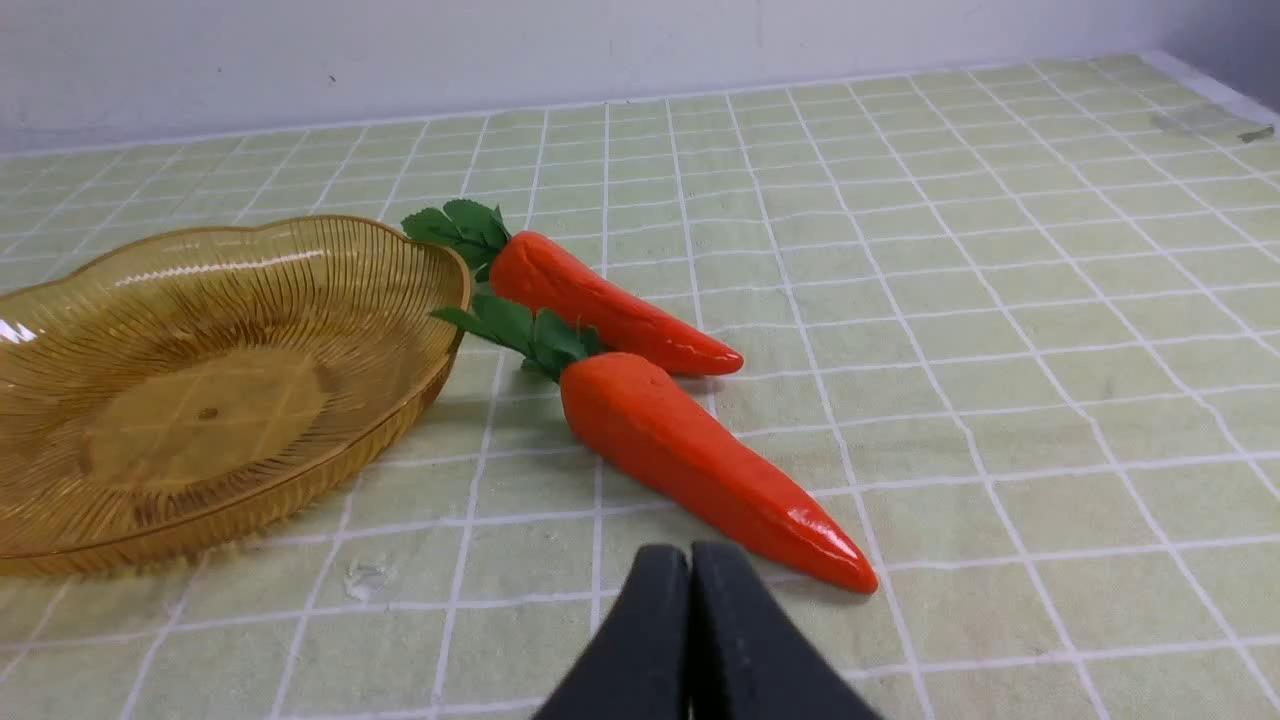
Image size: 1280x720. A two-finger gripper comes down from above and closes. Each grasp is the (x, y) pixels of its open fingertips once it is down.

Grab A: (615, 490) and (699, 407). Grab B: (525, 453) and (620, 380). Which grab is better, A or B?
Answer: A

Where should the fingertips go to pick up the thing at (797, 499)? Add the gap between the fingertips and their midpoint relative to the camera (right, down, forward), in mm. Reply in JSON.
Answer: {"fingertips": [[638, 528], [781, 456]], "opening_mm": 65, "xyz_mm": [20, 42, 335]}

